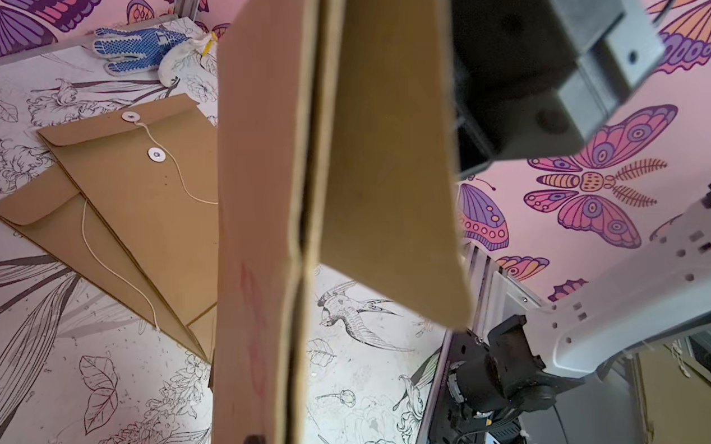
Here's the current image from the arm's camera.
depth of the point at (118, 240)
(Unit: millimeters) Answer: That's 383 mm.
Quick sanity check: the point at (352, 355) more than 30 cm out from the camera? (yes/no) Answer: yes
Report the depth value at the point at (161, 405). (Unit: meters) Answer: Around 0.326 m.
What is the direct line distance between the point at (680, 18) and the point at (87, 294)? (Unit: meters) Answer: Best guess: 0.753 m.
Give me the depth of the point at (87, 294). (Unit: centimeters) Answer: 33.8 cm from the camera.
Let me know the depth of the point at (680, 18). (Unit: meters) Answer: The camera is 0.572 m from the point at (680, 18).
